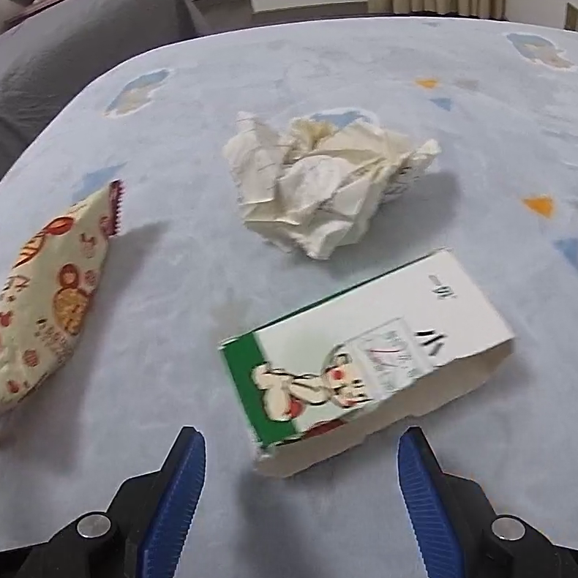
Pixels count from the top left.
Q1. Jaw opening for the small carton? Roughly is fine. Reply in plain English.
A1. Probably around 4 cm.

Q2. Which is closer to the camera if you compare the snack wrapper seen at (28,338) and the small carton? Reply in plain English.
A2. The nearer one is the small carton.

